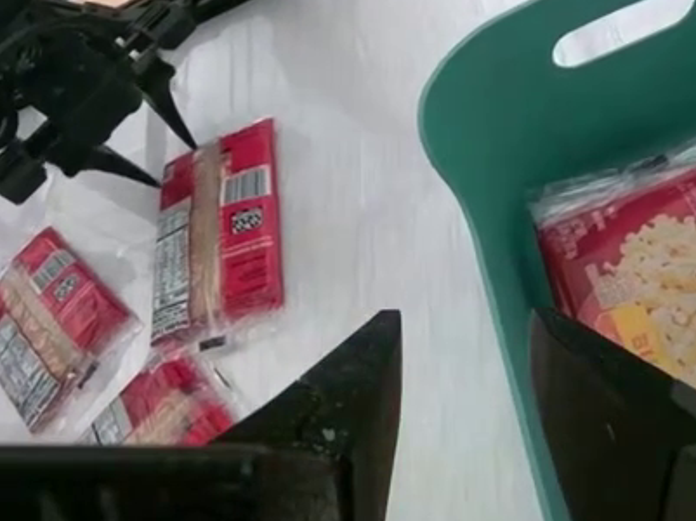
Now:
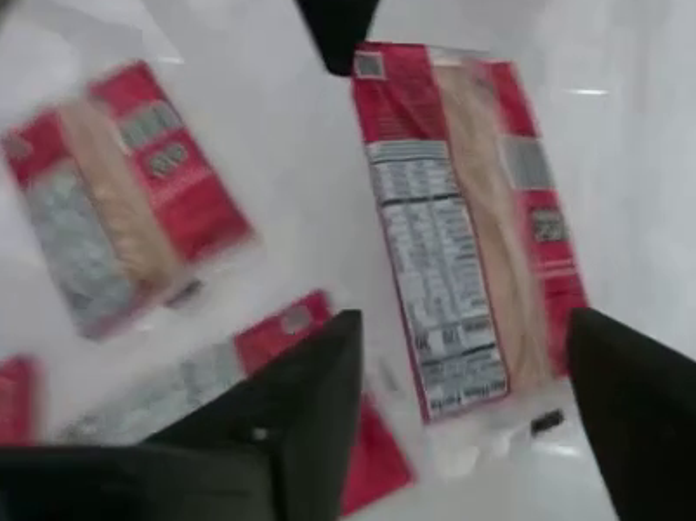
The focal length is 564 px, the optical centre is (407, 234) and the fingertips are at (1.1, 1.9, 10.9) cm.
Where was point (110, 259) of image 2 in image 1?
[39, 370]
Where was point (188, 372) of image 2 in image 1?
[93, 428]
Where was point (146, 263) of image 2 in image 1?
[61, 362]
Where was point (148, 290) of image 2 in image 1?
[64, 381]
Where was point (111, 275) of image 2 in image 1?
[41, 380]
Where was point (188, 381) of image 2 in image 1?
[96, 433]
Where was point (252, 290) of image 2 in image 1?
[132, 355]
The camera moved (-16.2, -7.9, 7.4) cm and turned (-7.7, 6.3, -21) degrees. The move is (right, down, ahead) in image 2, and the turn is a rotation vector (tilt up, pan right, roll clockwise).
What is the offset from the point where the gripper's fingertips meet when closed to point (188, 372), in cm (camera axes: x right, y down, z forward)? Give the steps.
Match in image 1: (93, 428)
Lens distortion: small
Corrected for the turn = (93, 428) rotated by (7.7, -6.3, 21) degrees = (-23, 218)
Parallax in x = -23 − 188 = -211 px
Pixels from centre = -23 − 407 = -430 px
Depth = (focal length × move right − pixels from centre × move ahead) ÷ parallax = (564 × (-16.2) − (-430) × 7.4) ÷ (-211) = (-9136.8 − (-3182)) ÷ (-211) = -5954.8 ÷ (-211) = 28.2 cm
Right of the camera = (x − centre x) × depth ÷ focal length = (188 − 407) × 28.2 ÷ 564 = -11.0 cm
Down from the camera = (y − centre y) × depth ÷ focal length = (372 − 234) × 28.2 ÷ 564 = 6.9 cm
From the fingertips = (right, down, depth) − fingertips = (-11.0, 6.9, 28.2) − (1.1, 1.9, 10.9) = (-12.1, 5.0, 17.3) cm
Would the fingertips close on that exact spot? no
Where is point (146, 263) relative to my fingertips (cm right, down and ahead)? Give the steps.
Match in image 1: (61, 362)
Lens distortion: small
Corrected for the turn = (61, 362) rotated by (7.7, -6.3, 21) degrees = (-39, 140)
Parallax in x = -39 − 146 = -185 px
Pixels from centre = -39 − 407 = -446 px
Depth = (focal length × move right − pixels from centre × move ahead) ÷ parallax = (564 × (-16.2) − (-446) × 7.4) ÷ (-185) = (-9136.8 − (-3300.4)) ÷ (-185) = -5836.4 ÷ (-185) = 31.5 cm
Right of the camera = (x − centre x) × depth ÷ focal length = (146 − 407) × 31.5 ÷ 564 = -14.6 cm
Down from the camera = (y − centre y) × depth ÷ focal length = (263 − 234) × 31.5 ÷ 564 = 1.6 cm
From the fingertips = (right, down, depth) − fingertips = (-14.6, 1.6, 31.5) − (1.1, 1.9, 10.9) = (-15.7, -0.3, 20.6) cm
Would the fingertips close on that exact spot? no
